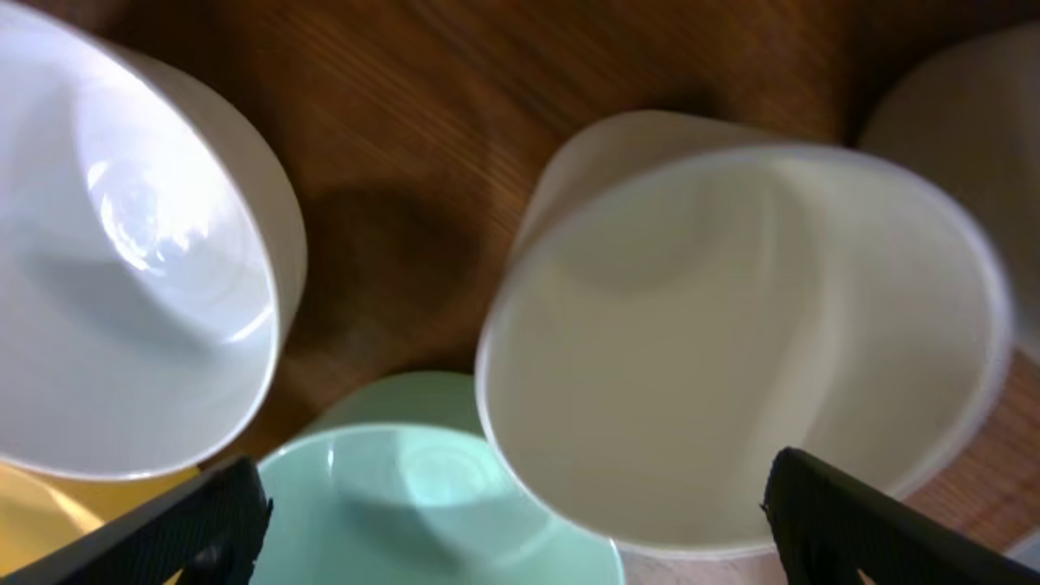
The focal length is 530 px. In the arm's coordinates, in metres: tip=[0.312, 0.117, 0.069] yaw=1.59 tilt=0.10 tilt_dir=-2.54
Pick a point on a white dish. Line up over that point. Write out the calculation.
White dish: pixel (153, 249)
Going straight down, the gripper lands at: (533, 308)
Error right in the image ≈ -0.122 m
Error up in the image ≈ 0.018 m
Image right, in the arm's axes = (cos(yaw), sin(yaw)) = (cos(1.59), sin(1.59)) = (-0.019, 1.000)
Image up, in the arm's axes = (-sin(yaw), cos(yaw)) = (-1.000, -0.019)
Move = error right * image right + error up * image up = -0.122 * (-0.019, 1.000) + 0.018 * (-1.000, -0.019) = (-0.016, -0.122) m
Goal = tip + move = (0.312, 0.117) + (-0.016, -0.122) = (0.296, -0.005) m
Length of the move = sqrt((-0.016)^2 + (-0.122)^2) = 0.123 m
Lined up before moving (within 0.02 m)? 0.123 >= 0.02, so no
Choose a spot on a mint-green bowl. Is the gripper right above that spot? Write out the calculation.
Mint-green bowl: pixel (407, 511)
Going straight down, the gripper lands at: (533, 308)
Error right in the image ≈ -0.048 m
Error up in the image ≈ -0.087 m
Image right, in the arm's axes = (cos(yaw), sin(yaw)) = (cos(1.59), sin(1.59)) = (-0.019, 1.000)
Image up, in the arm's axes = (-sin(yaw), cos(yaw)) = (-1.000, -0.019)
Move = error right * image right + error up * image up = -0.048 * (-0.019, 1.000) + (-0.087) * (-1.000, -0.019) = (0.088, -0.046) m
Goal = tip + move = (0.312, 0.117) + (0.088, -0.046) = (0.400, 0.071) m
Length of the move = sqrt(0.088^2 + (-0.046)^2) = 0.099 m
Lined up (within 0.02 m)? 0.099 >= 0.02, so no
